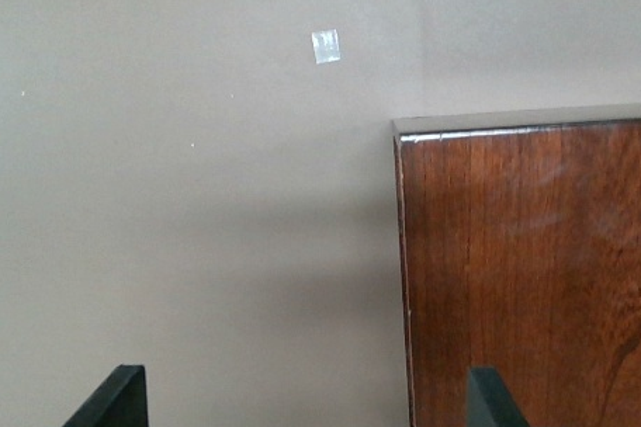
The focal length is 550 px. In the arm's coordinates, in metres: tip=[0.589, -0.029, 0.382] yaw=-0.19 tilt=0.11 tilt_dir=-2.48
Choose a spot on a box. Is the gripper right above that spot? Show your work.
Box: pixel (589, 295)
Spot straight below the gripper: (359, 169)
Gap right in the picture ≈ 0.150 m
Gap up in the picture ≈ -0.044 m
Picture right, in the arm's axes = (cos(yaw), sin(yaw)) = (cos(-0.19), sin(-0.19)) = (0.982, -0.189)
Picture up, in the arm's axes = (-sin(yaw), cos(yaw)) = (0.189, 0.982)
Move = gap right × picture right + gap up × picture up = 0.150 × (0.982, -0.189) + (-0.044) × (0.189, 0.982) = (0.139, -0.072) m
New position = tip + move = (0.589, -0.029) + (0.139, -0.072) = (0.728, -0.101) m
Length of the move = √(0.139² + (-0.072)²) = 0.157 m
Lined up (within 0.02 m)? 0.157 ≥ 0.02, so no
